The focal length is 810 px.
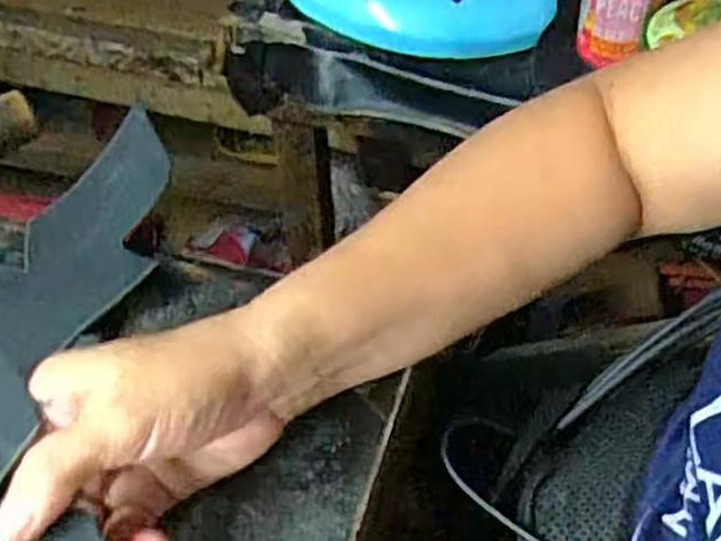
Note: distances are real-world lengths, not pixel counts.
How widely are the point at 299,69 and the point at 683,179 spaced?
1.371ft

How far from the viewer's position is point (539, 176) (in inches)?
14.04

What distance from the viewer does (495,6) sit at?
0.64 m

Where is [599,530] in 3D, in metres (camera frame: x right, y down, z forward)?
(0.104, 0.113, 0.332)

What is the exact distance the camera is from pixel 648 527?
0.31 metres

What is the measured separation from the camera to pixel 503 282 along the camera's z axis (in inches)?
14.24

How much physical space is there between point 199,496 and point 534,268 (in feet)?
0.58

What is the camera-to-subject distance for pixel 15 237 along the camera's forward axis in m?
0.44

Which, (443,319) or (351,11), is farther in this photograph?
(351,11)

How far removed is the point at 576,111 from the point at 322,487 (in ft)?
0.67

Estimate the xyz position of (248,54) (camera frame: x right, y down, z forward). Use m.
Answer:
(-0.090, -0.179, 0.712)

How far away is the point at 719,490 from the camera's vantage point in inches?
10.39

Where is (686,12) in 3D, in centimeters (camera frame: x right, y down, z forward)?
(23.7, -18.4, 57.9)

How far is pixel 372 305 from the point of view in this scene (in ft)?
1.09

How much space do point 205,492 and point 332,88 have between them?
428 mm

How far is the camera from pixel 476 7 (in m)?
0.63

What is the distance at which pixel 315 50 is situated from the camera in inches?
26.83

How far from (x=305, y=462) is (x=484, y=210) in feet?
0.44

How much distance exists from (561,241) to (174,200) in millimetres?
1027
